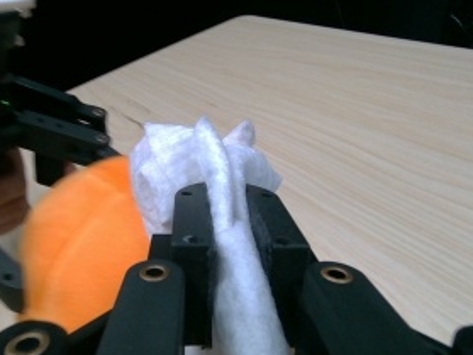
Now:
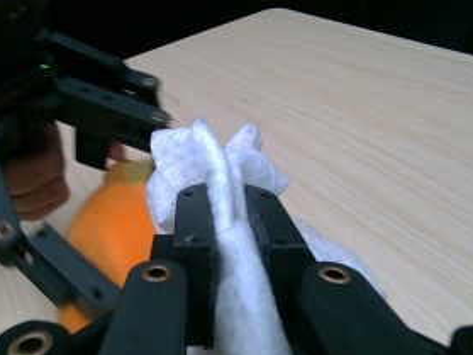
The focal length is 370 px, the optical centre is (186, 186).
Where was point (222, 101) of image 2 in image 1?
[190, 106]
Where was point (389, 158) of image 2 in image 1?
[345, 145]
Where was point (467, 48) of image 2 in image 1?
[443, 39]
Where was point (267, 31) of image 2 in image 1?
[234, 38]
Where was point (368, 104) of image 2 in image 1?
[327, 96]
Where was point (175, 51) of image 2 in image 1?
[147, 65]
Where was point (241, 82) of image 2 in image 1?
[208, 87]
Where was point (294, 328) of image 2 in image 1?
on the gripper
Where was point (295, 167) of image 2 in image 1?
hidden
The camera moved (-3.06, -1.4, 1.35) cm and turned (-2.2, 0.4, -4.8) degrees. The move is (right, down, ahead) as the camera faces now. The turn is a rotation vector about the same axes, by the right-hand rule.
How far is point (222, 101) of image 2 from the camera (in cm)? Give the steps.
Match in image 1: (190, 106)
Lens distortion: small
Without the rotation = (190, 106) rotated by (2.2, -0.4, 4.8) degrees = (195, 92)
Parallax in x = 195 - 222 = -27 px
Pixels from centre = 195 - 186 = 9 px
Depth = (focal length * move right - pixels from centre * move ahead) / parallax = (370 * (-3.06) - 9 * 1.35) / (-27) = (-1132.2 - 12.15) / (-27) = -1144.35 / (-27) = 42.4 cm
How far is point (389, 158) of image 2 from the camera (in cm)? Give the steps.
Match in image 1: (345, 145)
Lens distortion: small
Without the rotation = (345, 145) rotated by (2.2, -0.4, 4.8) degrees = (346, 144)
Parallax in x = 346 - 389 = -43 px
Pixels from centre = 346 - 186 = 160 px
Depth = (focal length * move right - pixels from centre * move ahead) / parallax = (370 * (-3.06) - 160 * 1.35) / (-43) = (-1132.2 - 216) / (-43) = -1348.2 / (-43) = 31.4 cm
